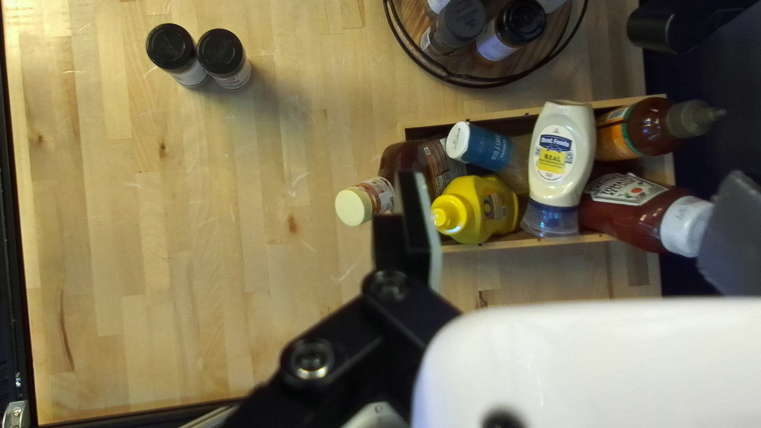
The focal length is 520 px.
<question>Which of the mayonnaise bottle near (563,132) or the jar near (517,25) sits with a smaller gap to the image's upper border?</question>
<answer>the jar</answer>
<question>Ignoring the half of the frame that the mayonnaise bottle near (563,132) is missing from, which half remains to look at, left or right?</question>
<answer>right</answer>
